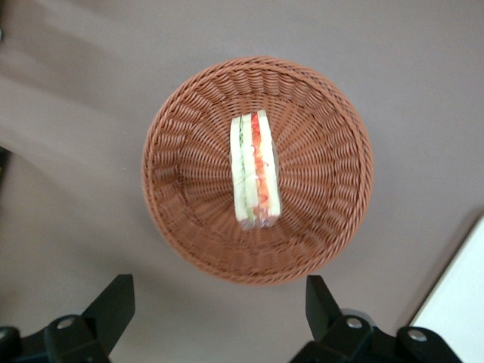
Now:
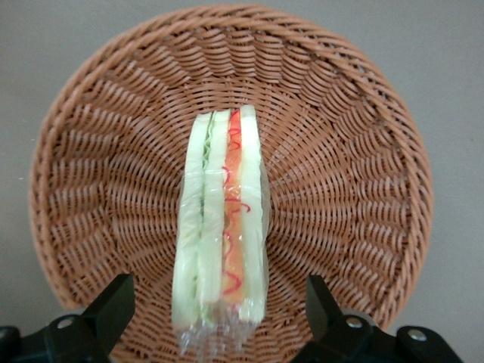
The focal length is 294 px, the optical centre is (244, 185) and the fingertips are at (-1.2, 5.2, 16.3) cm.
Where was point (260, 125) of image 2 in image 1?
[269, 120]
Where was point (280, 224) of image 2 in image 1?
[287, 179]
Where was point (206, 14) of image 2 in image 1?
[234, 63]
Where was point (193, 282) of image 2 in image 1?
[244, 200]
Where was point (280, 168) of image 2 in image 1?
[284, 145]
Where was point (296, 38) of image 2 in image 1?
[285, 72]
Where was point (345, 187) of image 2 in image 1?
[325, 153]
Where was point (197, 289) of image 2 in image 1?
[247, 203]
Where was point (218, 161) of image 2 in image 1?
[248, 142]
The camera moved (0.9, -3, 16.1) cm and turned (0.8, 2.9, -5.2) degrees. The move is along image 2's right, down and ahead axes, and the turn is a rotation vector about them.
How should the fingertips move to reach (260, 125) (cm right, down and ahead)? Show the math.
Match in image 1: (269, 120)
Lens distortion: small
With the camera's turn undone = (269, 120) rotated by (-0.8, -2.9, 5.2) degrees = (260, 126)
Disparity in y = 126 − 125 = 1 px, too small to triangulate
Estimated depth ≈ 24.5 cm
Right of the camera = (x − centre x) × depth ÷ focal length = (260 − 244) × 24.5 ÷ 294 = 1.3 cm
Down from the camera = (y − centre y) × depth ÷ focal length = (125 − 185) × 24.5 ÷ 294 = -5.0 cm
Offset = (right, down, depth) − fingertips = (1.3, -5.0, 24.5) − (-1.2, 5.2, 16.3) = (2.5, -10.2, 8.2) cm
Would the fingertips close on that exact spot? no
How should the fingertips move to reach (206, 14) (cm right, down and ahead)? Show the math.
Match in image 1: (234, 63)
Lens distortion: small
With the camera's turn undone = (234, 63) rotated by (-0.8, -2.9, 5.2) degrees = (230, 66)
Disparity in y = 66 − 14 = 52 px
Pixels from centre = 66 − 185 = -119 px
Depth = (focal length × move down − pixels from centre × move ahead) ÷ disparity = (294 × (-3) − (-119) × 16.1) ÷ 52 = (-882 − (-1915.9)) ÷ 52 = 1033.9 ÷ 52 = 19.9 cm
Right of the camera = (x − centre x) × depth ÷ focal length = (206 − 244) × 19.9 ÷ 294 = -2.6 cm
Down from the camera = (y − centre y) × depth ÷ focal length = (14 − 185) × 19.9 ÷ 294 = -11.6 cm
Offset = (right, down, depth) − fingertips = (-2.6, -11.6, 19.9) − (-1.2, 5.2, 16.3) = (-1.4, -16.8, 3.6) cm
Would the fingertips close on that exact spot? no
